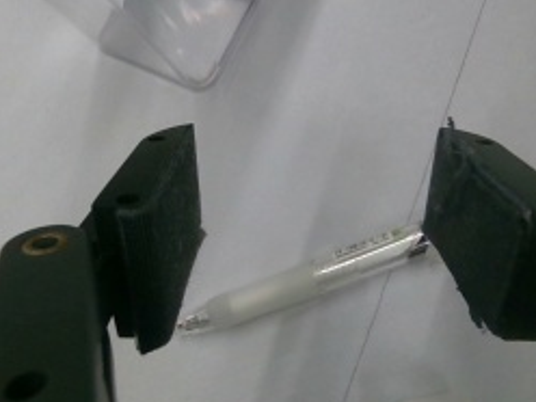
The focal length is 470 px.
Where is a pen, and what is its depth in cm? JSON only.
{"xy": [379, 253], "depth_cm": 15.8}
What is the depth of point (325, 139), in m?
0.170
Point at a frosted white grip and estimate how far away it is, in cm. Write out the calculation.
Pixel: (288, 288)
Endpoints: (210, 314), (314, 279)
Size in pixels = √((314 - 210)² + (314 - 279)²) = 110 px
Actual size ≈ 3.9 cm
Distance = focal length · actual size / size in pixels = 470 · 3.9 / 110 = 16.7 cm
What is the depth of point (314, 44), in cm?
17.7
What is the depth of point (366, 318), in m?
0.156
